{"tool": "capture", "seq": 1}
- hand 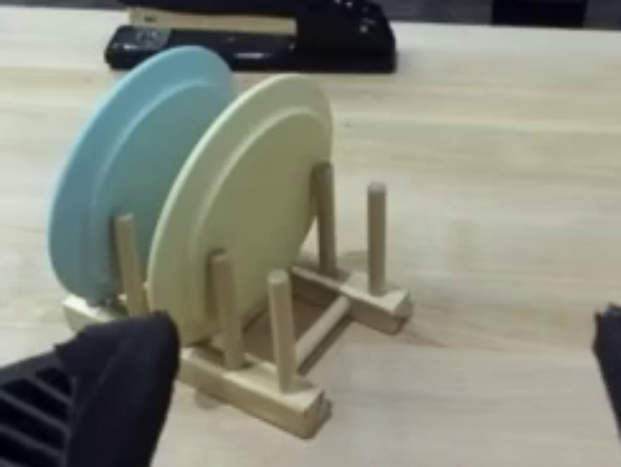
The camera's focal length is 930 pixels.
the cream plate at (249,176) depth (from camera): 34 centimeters
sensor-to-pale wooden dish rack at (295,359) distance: 35 centimeters
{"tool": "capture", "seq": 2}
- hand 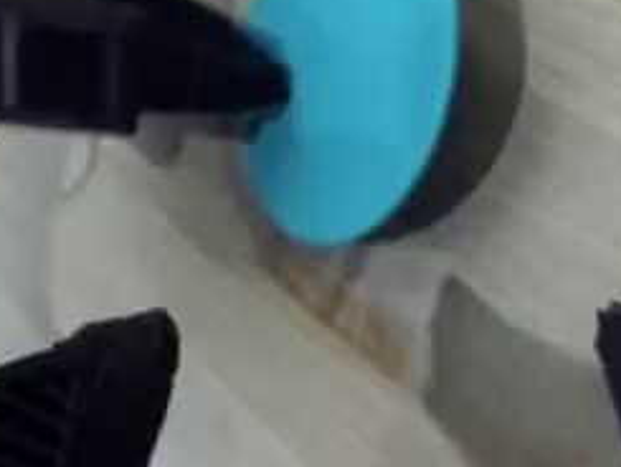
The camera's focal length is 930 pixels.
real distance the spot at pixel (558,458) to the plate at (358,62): 14 centimeters
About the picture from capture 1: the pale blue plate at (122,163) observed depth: 35 centimeters
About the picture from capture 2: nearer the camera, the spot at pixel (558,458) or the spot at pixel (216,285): the spot at pixel (558,458)
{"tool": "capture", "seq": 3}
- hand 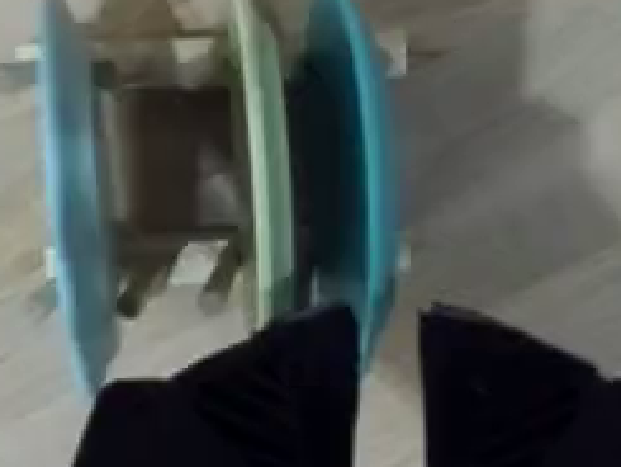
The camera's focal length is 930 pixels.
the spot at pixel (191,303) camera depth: 35 centimeters
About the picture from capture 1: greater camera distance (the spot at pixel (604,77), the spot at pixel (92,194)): the spot at pixel (604,77)
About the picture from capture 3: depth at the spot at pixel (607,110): 33 centimeters
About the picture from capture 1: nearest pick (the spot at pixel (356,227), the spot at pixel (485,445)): the spot at pixel (485,445)
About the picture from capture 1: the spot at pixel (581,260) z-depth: 44 centimeters
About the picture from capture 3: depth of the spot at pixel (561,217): 34 centimeters
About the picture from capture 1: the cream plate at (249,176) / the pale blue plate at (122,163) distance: 5 centimeters
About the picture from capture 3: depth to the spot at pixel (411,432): 35 centimeters
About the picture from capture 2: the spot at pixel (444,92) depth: 27 centimeters
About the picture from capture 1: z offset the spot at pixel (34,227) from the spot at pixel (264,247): 10 centimeters
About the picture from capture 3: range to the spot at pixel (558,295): 34 centimeters
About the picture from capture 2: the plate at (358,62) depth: 30 centimeters
